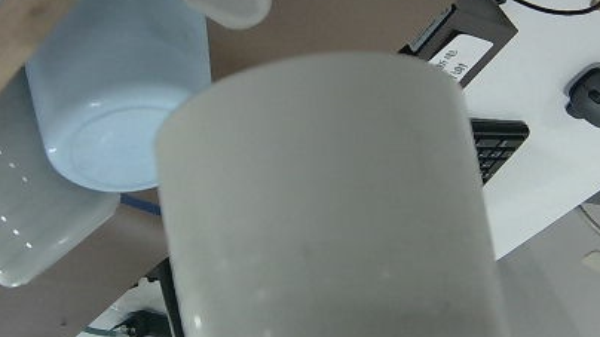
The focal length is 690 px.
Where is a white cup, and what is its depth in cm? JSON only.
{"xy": [324, 205], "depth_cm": 11.4}
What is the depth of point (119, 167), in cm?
23.7
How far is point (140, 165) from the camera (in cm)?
24.0
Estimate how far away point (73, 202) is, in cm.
24.9
